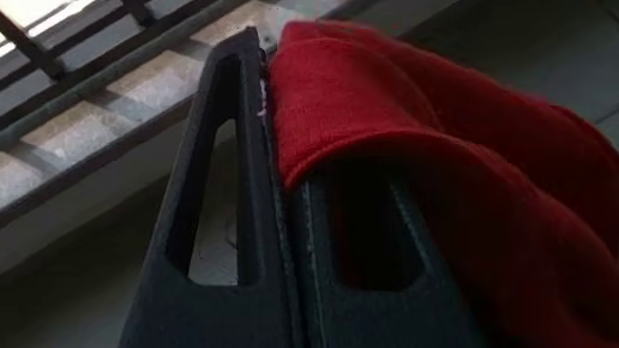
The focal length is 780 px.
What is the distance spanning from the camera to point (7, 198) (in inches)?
38.75

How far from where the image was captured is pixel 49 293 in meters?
1.207

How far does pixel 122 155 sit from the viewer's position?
1.026m

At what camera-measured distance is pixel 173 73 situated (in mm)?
1020

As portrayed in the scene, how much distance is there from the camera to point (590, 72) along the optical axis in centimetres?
122.4

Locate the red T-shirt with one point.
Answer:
(452,186)

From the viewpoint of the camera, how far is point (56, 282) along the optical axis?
120.9 centimetres
